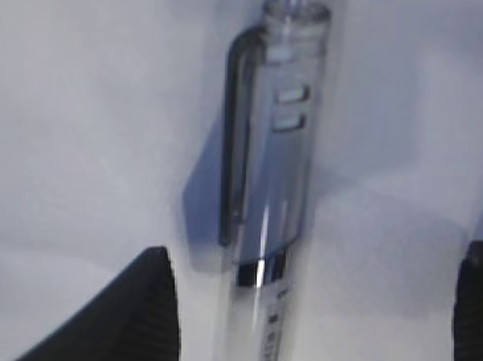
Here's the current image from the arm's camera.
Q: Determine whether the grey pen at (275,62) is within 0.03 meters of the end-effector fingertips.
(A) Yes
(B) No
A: (B) No
